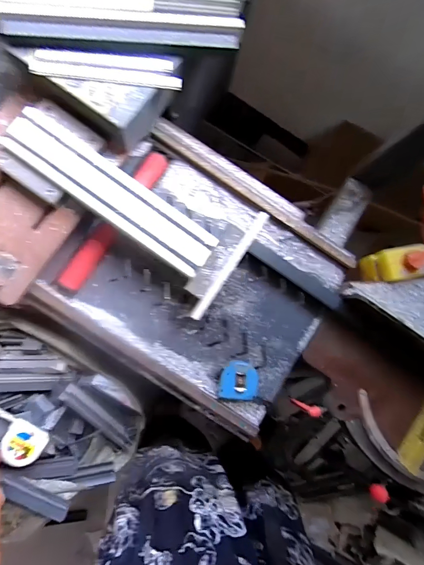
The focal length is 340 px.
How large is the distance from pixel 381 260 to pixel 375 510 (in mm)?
1069

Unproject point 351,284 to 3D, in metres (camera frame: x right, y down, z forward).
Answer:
(0.273, 0.004, 0.667)

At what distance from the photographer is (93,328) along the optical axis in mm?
602

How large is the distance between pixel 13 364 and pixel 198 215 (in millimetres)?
458

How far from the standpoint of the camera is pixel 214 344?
63.5 centimetres

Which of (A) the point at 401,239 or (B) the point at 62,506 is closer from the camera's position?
(B) the point at 62,506

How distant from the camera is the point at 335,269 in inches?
26.24

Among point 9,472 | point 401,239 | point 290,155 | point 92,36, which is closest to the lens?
point 92,36

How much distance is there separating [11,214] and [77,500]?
1.063m

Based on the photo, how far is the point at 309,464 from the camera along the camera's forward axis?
1.328 metres

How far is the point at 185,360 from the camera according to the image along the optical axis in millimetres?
622

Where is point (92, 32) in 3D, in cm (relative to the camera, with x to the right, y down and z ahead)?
(-18.9, -39.7, 54.0)

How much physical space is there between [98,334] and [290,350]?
35.6 centimetres

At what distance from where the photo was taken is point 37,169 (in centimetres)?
54.3

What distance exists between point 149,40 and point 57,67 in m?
0.153

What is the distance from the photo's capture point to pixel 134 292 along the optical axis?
2.050 ft

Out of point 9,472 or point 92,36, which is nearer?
point 92,36

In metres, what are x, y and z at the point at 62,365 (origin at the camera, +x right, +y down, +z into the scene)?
(-0.297, 0.164, 0.674)

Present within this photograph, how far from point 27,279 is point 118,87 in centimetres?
34.7

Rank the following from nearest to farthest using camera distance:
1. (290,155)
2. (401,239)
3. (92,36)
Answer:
(92,36), (401,239), (290,155)

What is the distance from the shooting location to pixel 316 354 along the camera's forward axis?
67.2cm

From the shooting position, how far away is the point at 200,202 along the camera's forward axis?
66.2cm

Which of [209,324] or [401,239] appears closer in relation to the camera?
[209,324]
